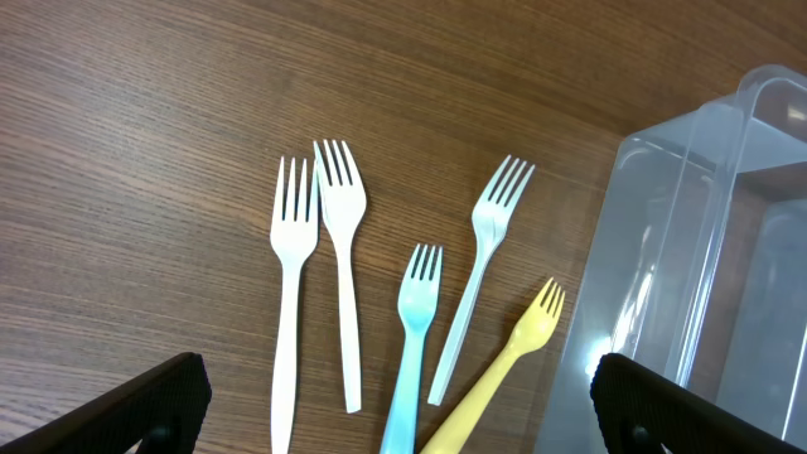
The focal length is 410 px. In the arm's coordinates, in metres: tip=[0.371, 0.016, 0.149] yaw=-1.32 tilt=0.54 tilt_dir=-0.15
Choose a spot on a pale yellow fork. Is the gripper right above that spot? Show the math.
Pale yellow fork: at (534, 329)
Spot straight below the gripper: (343, 293)
Error right in the picture ≈ 0.126 m
Error up in the picture ≈ -0.026 m
Picture right, in the arm's axes = (cos(yaw), sin(yaw)) = (cos(-1.32), sin(-1.32)) = (0.248, -0.969)
Picture up, in the arm's axes = (-sin(yaw), cos(yaw)) = (0.969, 0.248)
Move = error right · picture right + error up · picture up = 0.126 · (0.248, -0.969) + (-0.026) · (0.969, 0.248) = (0.006, -0.129) m
Target = tip + move = (0.371, 0.016) + (0.006, -0.129) = (0.377, -0.113) m
Distance to move = √(0.006² + (-0.129)²) = 0.129 m
Lined up (within 0.02 m)? 0.129 ≥ 0.02, so no
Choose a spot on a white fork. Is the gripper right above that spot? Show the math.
White fork: at (295, 222)
Spot straight below the gripper: (343, 293)
Error right in the picture ≈ -0.028 m
Error up in the picture ≈ 0.042 m
Picture right, in the arm's axes = (cos(yaw), sin(yaw)) = (cos(-1.32), sin(-1.32)) = (0.248, -0.969)
Picture up, in the arm's axes = (-sin(yaw), cos(yaw)) = (0.969, 0.248)
Move = error right · picture right + error up · picture up = -0.028 · (0.248, -0.969) + 0.042 · (0.969, 0.248) = (0.034, 0.038) m
Target = tip + move = (0.371, 0.016) + (0.034, 0.038) = (0.405, 0.054) m
Distance to move = √(0.034² + 0.038²) = 0.051 m
Lined up (within 0.02 m)? 0.051 ≥ 0.02, so no
